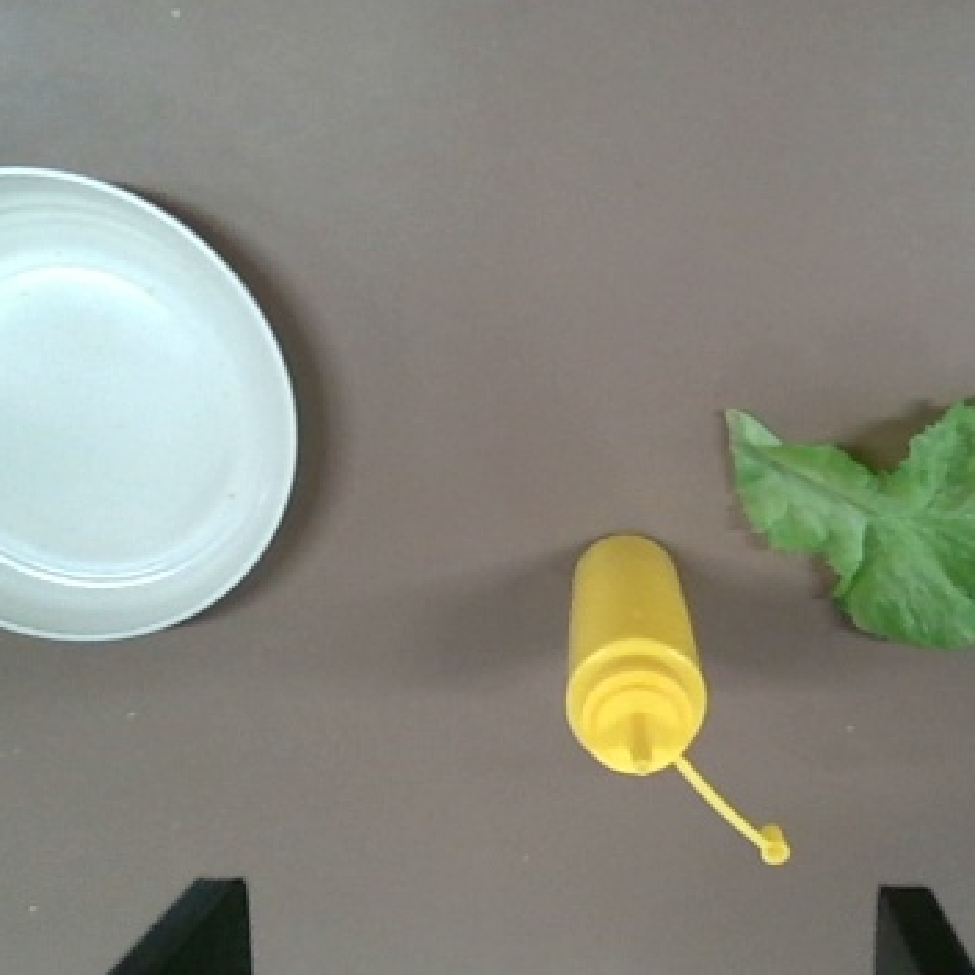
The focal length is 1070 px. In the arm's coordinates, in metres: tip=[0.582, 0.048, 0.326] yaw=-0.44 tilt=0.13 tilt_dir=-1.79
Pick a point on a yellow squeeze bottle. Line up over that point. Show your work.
Yellow squeeze bottle: at (631, 650)
Spot straight below the gripper: (588, 477)
Gap right in the picture ≈ 0.014 m
Gap up in the picture ≈ -0.033 m
Picture right, in the arm's axes = (cos(yaw), sin(yaw)) = (cos(-0.44), sin(-0.44)) = (0.905, -0.426)
Picture up, in the arm's axes = (-sin(yaw), cos(yaw)) = (0.426, 0.905)
Move = gap right × picture right + gap up × picture up = 0.014 × (0.905, -0.426) + (-0.033) × (0.426, 0.905) = (-0.001, -0.036) m
Target = tip + move = (0.582, 0.048) + (-0.001, -0.036) = (0.581, 0.012) m
Distance to move = √((-0.001)² + (-0.036)²) = 0.036 m
Lined up before the move (within 0.02 m)? 0.036 ≥ 0.02, so no
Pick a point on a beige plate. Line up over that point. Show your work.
Beige plate: at (48, 399)
Spot straight below the gripper: (588, 477)
Gap right in the picture ≈ -0.230 m
Gap up in the picture ≈ 0.040 m
Picture right, in the arm's axes = (cos(yaw), sin(yaw)) = (cos(-0.44), sin(-0.44)) = (0.905, -0.426)
Picture up, in the arm's axes = (-sin(yaw), cos(yaw)) = (0.426, 0.905)
Move = gap right × picture right + gap up × picture up = -0.230 × (0.905, -0.426) + 0.040 × (0.426, 0.905) = (-0.191, 0.134) m
Target = tip + move = (0.582, 0.048) + (-0.191, 0.134) = (0.391, 0.182) m
Distance to move = √((-0.191)² + 0.134²) = 0.233 m
Lined up before the move (within 0.02 m)? 0.233 ≥ 0.02, so no
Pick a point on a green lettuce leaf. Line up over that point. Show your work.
Green lettuce leaf: at (923, 517)
Spot straight below the gripper: (588, 477)
Gap right in the picture ≈ 0.149 m
Gap up in the picture ≈ -0.019 m
Picture right, in the arm's axes = (cos(yaw), sin(yaw)) = (cos(-0.44), sin(-0.44)) = (0.905, -0.426)
Picture up, in the arm's axes = (-sin(yaw), cos(yaw)) = (0.426, 0.905)
Move = gap right × picture right + gap up × picture up = 0.149 × (0.905, -0.426) + (-0.019) × (0.426, 0.905) = (0.127, -0.081) m
Target = tip + move = (0.582, 0.048) + (0.127, -0.081) = (0.709, -0.033) m
Distance to move = √(0.127² + (-0.081)²) = 0.151 m
Lined up before the move (within 0.02 m)? 0.151 ≥ 0.02, so no
